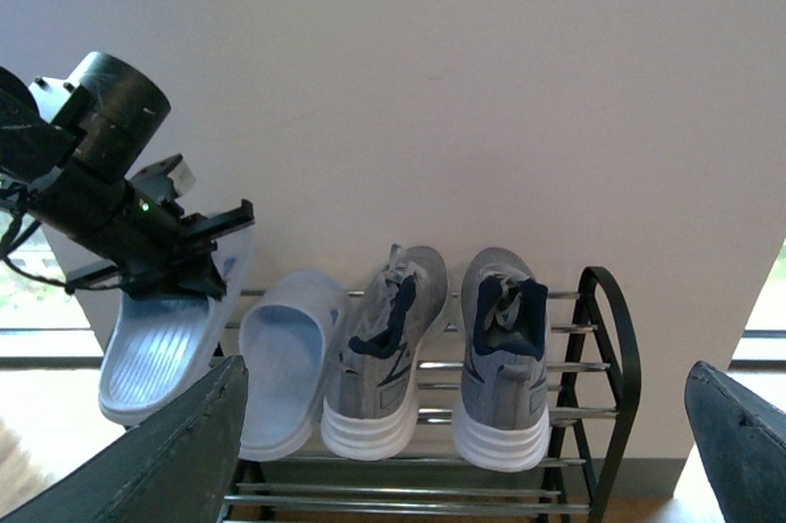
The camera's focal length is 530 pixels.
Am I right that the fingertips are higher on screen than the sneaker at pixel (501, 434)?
yes
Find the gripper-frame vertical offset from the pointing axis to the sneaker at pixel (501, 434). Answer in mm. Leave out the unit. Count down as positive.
265
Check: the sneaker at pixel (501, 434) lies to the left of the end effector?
no
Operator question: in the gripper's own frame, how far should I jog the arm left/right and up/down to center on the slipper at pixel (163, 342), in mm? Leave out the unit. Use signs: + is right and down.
(-223, 208)
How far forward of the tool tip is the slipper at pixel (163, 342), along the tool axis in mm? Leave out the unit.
262
